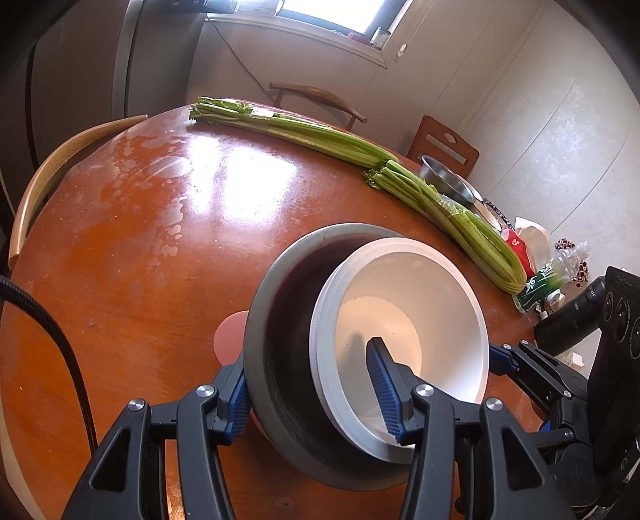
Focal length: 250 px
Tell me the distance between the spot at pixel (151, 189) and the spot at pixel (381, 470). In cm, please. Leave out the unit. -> 32.7
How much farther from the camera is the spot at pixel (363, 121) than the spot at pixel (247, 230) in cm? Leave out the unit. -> 70.2
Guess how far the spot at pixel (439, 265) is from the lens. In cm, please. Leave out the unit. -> 12.5
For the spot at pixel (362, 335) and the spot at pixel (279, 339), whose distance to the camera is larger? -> spot at pixel (362, 335)
